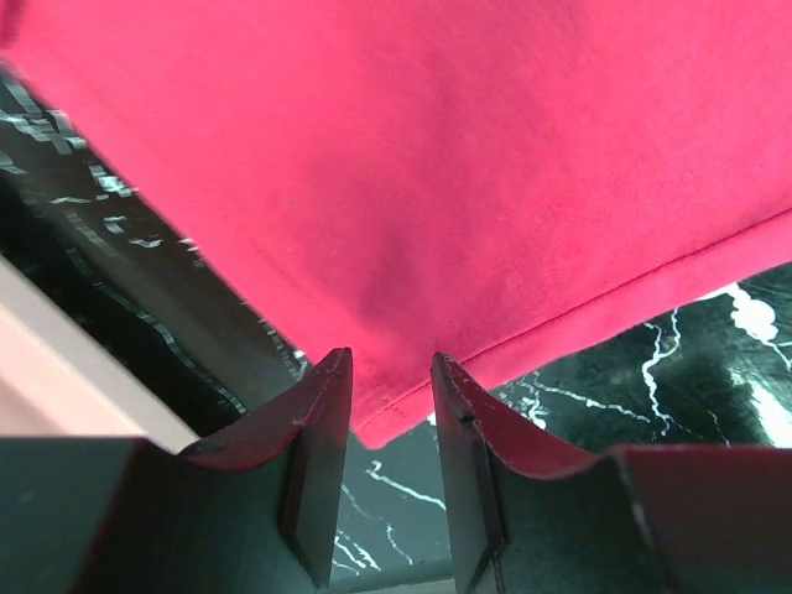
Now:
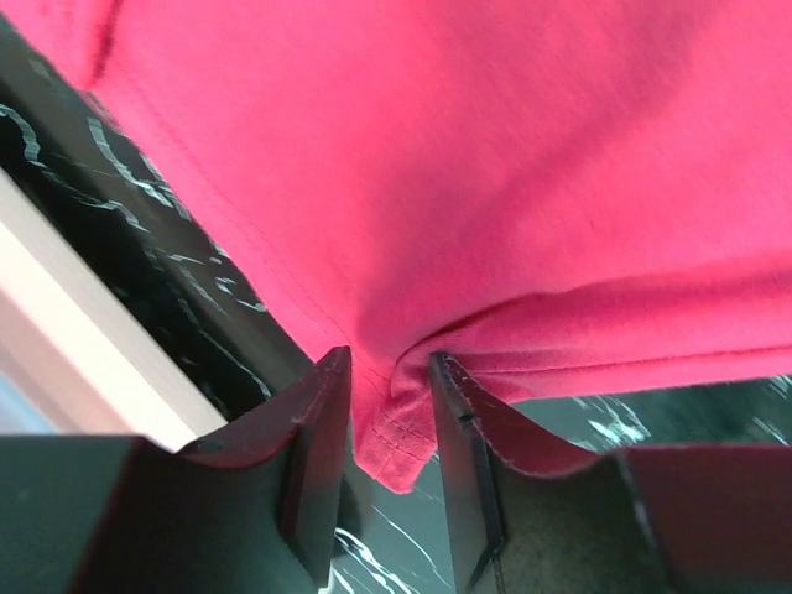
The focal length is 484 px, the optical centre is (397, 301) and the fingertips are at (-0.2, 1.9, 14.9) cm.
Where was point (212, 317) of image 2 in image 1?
[103, 265]
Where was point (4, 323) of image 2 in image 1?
out of view
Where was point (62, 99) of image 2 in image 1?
out of view
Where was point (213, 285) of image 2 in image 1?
[102, 226]
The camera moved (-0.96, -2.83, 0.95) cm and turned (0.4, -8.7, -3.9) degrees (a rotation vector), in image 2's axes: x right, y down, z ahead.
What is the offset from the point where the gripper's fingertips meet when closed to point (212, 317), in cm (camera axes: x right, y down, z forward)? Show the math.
Same point in image 1: (103, 265)
Lens distortion: small
Corrected for the turn = (103, 265) rotated by (-0.4, 8.7, 3.9) degrees = (199, 255)
Parallax in y = 255 - 317 = -62 px
Pixels from centre = 255 - 301 = -46 px
Depth = (focal length · move down - pixels from centre · move ahead) / parallax = (484 · (-2.83) - (-46) · 0.95) / (-62) = (-1369.72 - (-43.7)) / (-62) = -1326.02 / (-62) = 21.4 cm
Right of the camera = (x - centre x) · depth / focal length = (212 - 397) · 21.4 / 484 = -8.2 cm
Down from the camera = (y - centre y) · depth / focal length = (317 - 301) · 21.4 / 484 = 0.7 cm
Offset = (right, down, depth) - fingertips = (-8.2, 0.7, 21.4) - (-0.2, 1.9, 14.9) = (-8.0, -1.2, 6.5) cm
Between the fingers? no
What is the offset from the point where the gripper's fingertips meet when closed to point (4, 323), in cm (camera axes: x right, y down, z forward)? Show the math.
Same point in image 1: out of view, so can't triangulate
Depth by eye ≈ 25.6 cm
Right of the camera ≈ -21.1 cm
Down from the camera ≈ 1.2 cm
Offset = (right, down, depth) - fingertips = (-21.1, 1.2, 25.6) - (-0.2, 1.9, 14.9) = (-20.9, -0.7, 10.7) cm
Between the fingers? no
